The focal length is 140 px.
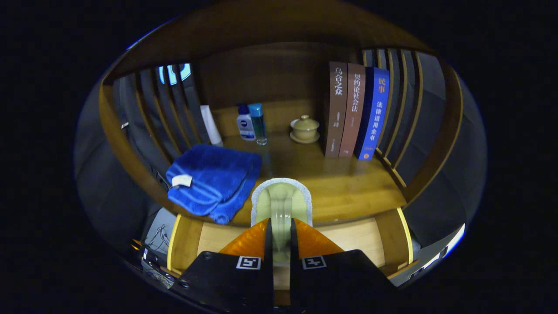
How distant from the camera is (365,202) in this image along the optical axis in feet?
0.764

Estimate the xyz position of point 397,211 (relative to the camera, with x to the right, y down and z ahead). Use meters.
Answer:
(0.244, 0.118, 0.209)

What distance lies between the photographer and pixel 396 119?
224 mm

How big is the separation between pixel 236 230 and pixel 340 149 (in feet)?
1.183

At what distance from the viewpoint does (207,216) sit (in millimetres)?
230

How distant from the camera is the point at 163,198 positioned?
0.224 meters

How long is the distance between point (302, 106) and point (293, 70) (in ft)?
0.447

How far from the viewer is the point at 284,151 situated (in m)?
0.390

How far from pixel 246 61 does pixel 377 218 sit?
0.619 metres

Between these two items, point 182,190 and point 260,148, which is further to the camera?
point 260,148

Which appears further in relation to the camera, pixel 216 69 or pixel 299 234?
pixel 216 69

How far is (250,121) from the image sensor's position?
1.286 feet

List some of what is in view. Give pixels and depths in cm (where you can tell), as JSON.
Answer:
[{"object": "brush", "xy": [281, 203]}, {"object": "open drawer", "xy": [348, 237], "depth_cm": 27.6}]

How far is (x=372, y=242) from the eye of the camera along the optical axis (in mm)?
246

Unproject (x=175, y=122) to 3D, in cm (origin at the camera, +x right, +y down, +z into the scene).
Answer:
(-27.2, -11.9, 27.4)

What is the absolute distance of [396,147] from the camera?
9.74 inches

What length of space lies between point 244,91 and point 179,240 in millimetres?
499

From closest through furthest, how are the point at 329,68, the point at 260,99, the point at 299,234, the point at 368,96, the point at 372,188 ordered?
1. the point at 299,234
2. the point at 329,68
3. the point at 368,96
4. the point at 372,188
5. the point at 260,99
